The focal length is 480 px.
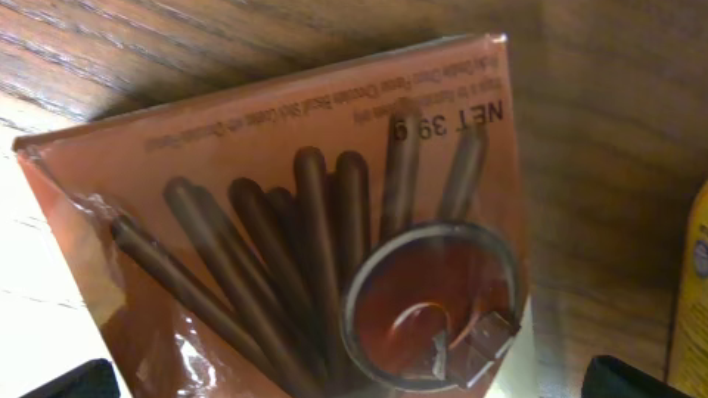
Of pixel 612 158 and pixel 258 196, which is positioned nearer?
pixel 258 196

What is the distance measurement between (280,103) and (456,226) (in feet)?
0.115

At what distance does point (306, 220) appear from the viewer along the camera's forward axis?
7.7cm

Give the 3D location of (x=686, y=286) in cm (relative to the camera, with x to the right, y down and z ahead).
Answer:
(7.4, 2.0, 10.7)

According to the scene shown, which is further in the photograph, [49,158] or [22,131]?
[22,131]

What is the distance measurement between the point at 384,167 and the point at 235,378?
0.045 m

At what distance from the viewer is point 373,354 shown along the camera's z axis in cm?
8.5

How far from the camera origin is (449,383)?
8.9 cm

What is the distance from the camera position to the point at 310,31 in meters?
0.093

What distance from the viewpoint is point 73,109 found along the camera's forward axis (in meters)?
0.091

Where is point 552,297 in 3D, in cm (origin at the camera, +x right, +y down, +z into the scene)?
(4.9, 2.4, 11.7)

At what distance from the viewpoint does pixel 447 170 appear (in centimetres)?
7.9

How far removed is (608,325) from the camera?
0.399ft

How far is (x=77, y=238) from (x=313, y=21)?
5.7 cm

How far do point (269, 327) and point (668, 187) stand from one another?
3.79 inches

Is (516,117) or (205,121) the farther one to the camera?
(516,117)

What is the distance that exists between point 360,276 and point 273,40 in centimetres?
4.8

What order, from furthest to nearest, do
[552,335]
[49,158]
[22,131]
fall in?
[552,335], [22,131], [49,158]

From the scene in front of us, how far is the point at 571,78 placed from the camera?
102 millimetres

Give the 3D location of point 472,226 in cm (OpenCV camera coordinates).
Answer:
(2.0, 0.5, 8.2)

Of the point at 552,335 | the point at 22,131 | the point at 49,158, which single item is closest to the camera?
the point at 49,158

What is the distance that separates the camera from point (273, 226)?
77 millimetres

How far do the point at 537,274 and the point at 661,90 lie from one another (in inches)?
1.90
